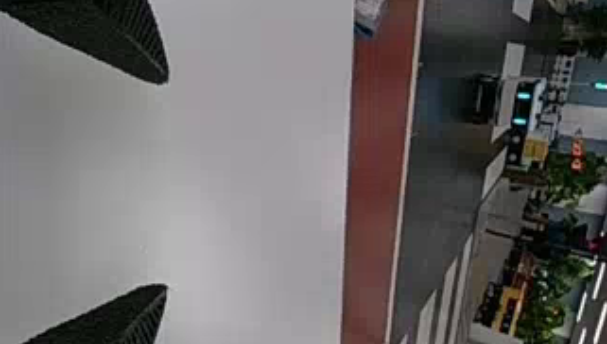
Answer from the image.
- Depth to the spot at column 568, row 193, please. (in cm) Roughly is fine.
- About 749 centimeters
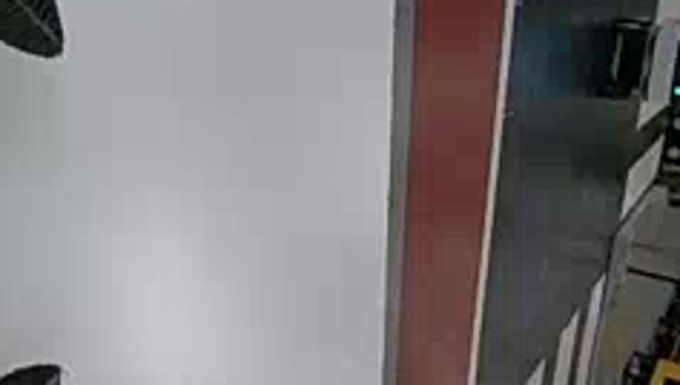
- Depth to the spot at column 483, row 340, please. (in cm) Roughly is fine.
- About 335 centimeters
